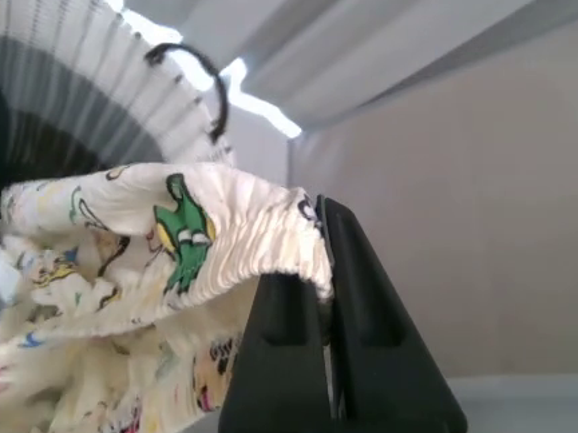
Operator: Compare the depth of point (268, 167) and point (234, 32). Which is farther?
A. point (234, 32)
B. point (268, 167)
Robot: B. point (268, 167)
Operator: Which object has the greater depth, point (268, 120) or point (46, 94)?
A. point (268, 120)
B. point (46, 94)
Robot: A. point (268, 120)
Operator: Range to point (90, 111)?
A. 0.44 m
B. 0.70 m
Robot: B. 0.70 m
